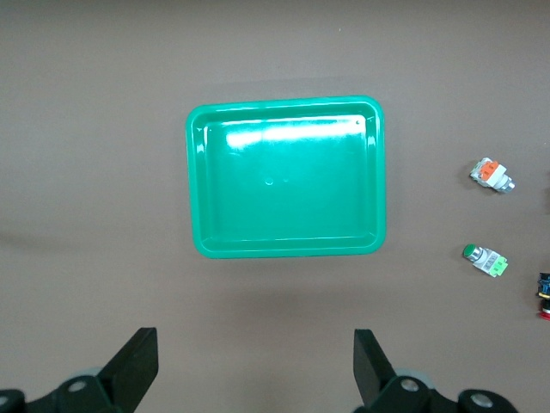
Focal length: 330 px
1. In three-dimensional space, how far apart are the point at (340, 329) and the point at (33, 397)? Reply in plain English.
As the crow flies, the point at (340, 329) to the point at (33, 397) is 630mm.
2. Depth of the point at (340, 329) from the viewer? Reply in plain English.
In this image, the depth of the point at (340, 329) is roughly 610mm.
3. What distance separates the point at (17, 99) from the camera? Reply in plain English.
The depth of the point at (17, 99) is 609mm.
4. For the log: distance between the point at (17, 99) and the point at (256, 54)? Reply in plain English.
The real-world distance between the point at (17, 99) and the point at (256, 54) is approximately 449mm.
5. Where along the depth axis is the point at (92, 362), counting from the camera? Reply in plain English.
The point at (92, 362) sits 652mm from the camera.
6. How far does the camera sit from the point at (33, 397)? Reply in plain English.
The point at (33, 397) is at a depth of 668mm.
